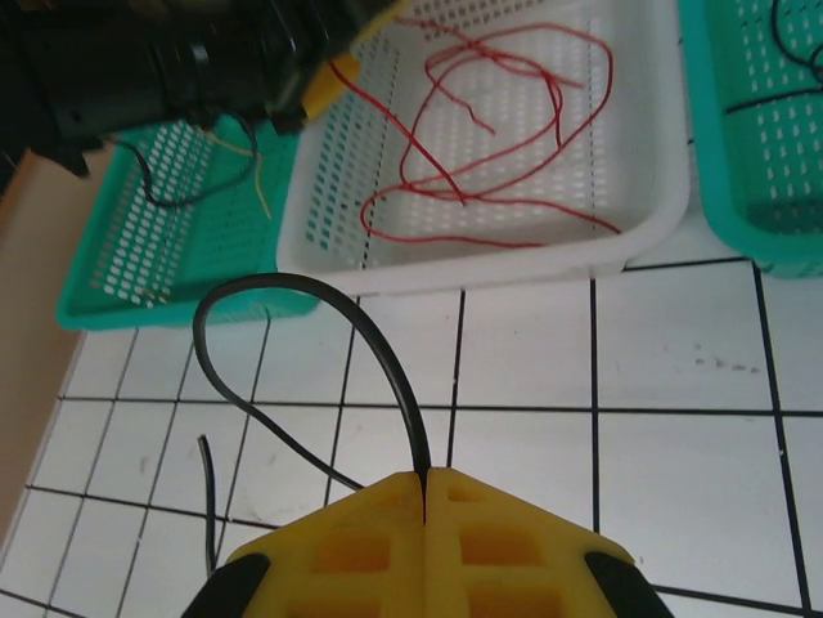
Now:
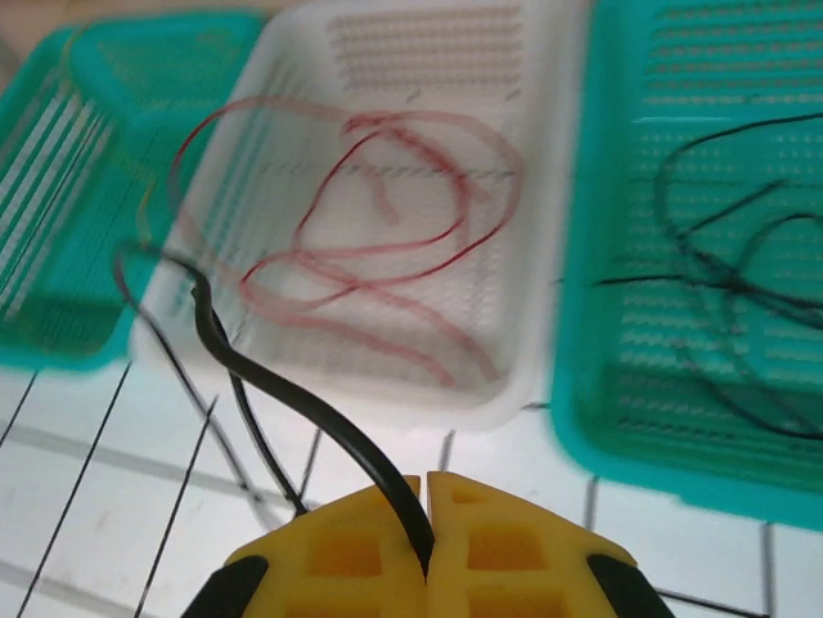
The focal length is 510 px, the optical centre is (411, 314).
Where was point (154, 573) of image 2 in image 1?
[329, 489]
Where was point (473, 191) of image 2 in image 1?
[565, 86]
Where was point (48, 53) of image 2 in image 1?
hidden
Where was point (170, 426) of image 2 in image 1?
[317, 363]
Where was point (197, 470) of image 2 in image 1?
[349, 394]
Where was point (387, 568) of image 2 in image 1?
on the gripper
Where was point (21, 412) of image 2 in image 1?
[186, 380]
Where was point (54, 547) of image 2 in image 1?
[237, 483]
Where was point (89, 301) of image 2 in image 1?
[225, 276]
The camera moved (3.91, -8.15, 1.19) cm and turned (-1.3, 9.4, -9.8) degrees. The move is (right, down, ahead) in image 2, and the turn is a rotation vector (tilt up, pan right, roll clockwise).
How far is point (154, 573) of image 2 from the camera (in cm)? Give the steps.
Same point in image 1: (329, 489)
Lens distortion: small
With the camera's turn undone = (329, 489) rotated by (1.3, -9.4, 9.8) degrees = (212, 459)
Disparity in y = 459 - 573 = -114 px
Pixels from centre = 459 - 314 = 145 px
Depth = (focal length · move down - pixels from centre · move ahead) / disparity = (510 · (-8.15) - 145 · 1.19) / (-114) = (-4156.5 - 172.55) / (-114) = -4329.05 / (-114) = 38.0 cm
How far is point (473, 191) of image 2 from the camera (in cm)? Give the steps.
Same point in image 1: (565, 86)
Lens distortion: small
With the camera's turn undone = (565, 86) rotated by (1.3, -9.4, 9.8) degrees = (515, 103)
Disparity in y = 103 - 191 = -88 px
Pixels from centre = 103 - 314 = -211 px
Depth = (focal length · move down - pixels from centre · move ahead) / disparity = (510 · (-8.15) - (-211) · 1.19) / (-88) = (-4156.5 - (-251.09)) / (-88) = -3905.41 / (-88) = 44.4 cm
